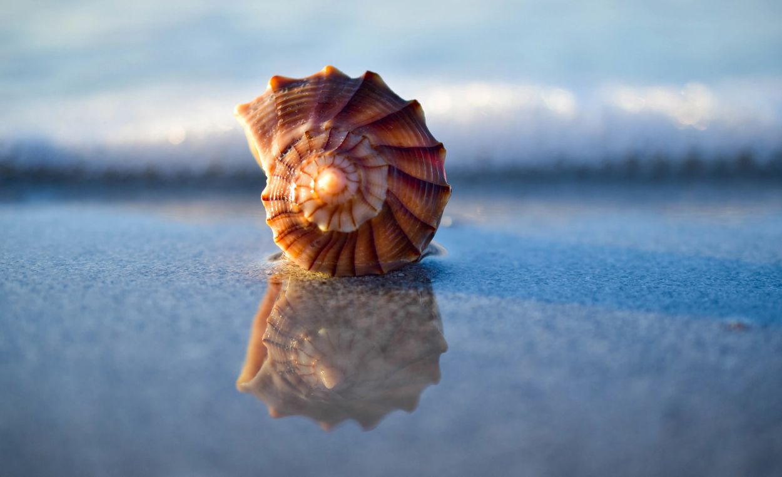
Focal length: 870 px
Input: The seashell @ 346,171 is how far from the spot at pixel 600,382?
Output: 8 centimeters
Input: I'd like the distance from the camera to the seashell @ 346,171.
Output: 22 centimeters
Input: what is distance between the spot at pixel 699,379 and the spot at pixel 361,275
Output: 9 centimeters
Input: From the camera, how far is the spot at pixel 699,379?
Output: 17 centimeters
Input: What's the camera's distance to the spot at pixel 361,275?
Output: 23 centimeters
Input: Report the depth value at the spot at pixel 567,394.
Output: 17 centimeters
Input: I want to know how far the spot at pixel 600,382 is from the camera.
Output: 17 centimeters
